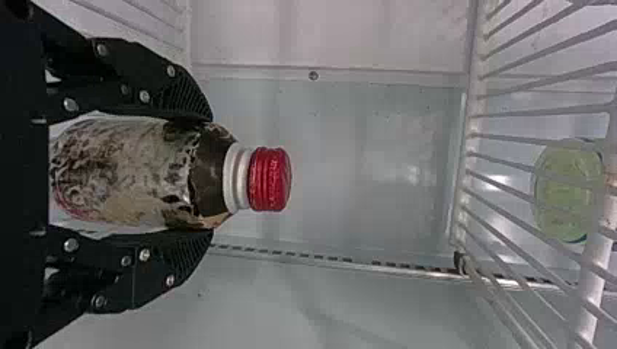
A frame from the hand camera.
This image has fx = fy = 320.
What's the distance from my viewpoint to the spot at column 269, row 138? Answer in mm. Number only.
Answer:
333
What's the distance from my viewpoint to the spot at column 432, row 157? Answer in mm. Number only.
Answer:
311
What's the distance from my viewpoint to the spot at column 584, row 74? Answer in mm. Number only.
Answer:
149
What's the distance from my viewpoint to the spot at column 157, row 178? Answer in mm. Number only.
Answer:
171
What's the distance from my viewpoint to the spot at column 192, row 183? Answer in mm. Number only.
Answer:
164
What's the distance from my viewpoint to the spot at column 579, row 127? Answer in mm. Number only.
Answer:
301
